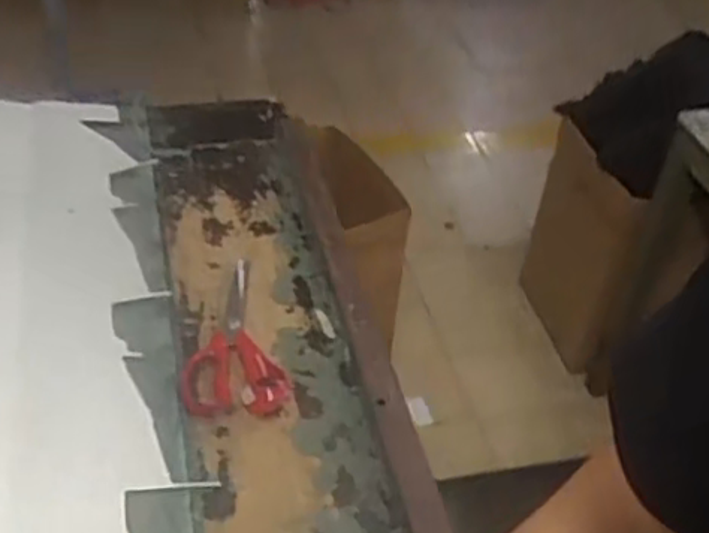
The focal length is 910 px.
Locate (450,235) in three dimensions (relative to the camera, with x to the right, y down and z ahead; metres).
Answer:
(0.302, -0.096, 2.869)

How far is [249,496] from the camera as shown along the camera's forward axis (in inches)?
27.11

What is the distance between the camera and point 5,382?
0.74 meters

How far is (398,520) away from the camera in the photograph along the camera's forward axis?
690 millimetres

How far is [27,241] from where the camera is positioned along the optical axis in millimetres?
881

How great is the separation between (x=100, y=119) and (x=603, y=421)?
5.219ft

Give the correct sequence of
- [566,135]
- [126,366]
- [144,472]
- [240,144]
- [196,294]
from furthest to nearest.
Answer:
[566,135]
[240,144]
[196,294]
[126,366]
[144,472]

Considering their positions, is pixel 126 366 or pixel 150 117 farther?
pixel 150 117

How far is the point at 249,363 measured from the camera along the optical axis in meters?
0.78

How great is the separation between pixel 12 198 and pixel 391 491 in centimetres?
50.2

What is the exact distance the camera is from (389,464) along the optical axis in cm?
73.0

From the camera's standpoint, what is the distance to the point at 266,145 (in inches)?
41.26

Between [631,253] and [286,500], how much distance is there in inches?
57.21

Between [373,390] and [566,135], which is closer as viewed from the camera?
[373,390]

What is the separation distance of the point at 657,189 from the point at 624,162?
0.292 ft

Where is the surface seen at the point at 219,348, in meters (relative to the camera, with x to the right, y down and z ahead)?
(-0.118, 0.071, 0.789)

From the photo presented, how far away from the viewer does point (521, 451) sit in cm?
215.0

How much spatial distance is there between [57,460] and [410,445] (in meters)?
0.28

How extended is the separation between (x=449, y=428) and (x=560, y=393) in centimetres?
29.0

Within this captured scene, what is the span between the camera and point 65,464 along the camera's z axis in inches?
27.32

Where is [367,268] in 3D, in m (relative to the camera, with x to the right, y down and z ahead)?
(0.025, 0.004, 1.843)

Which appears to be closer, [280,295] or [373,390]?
[373,390]

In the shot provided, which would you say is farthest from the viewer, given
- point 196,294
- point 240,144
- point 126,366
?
point 240,144
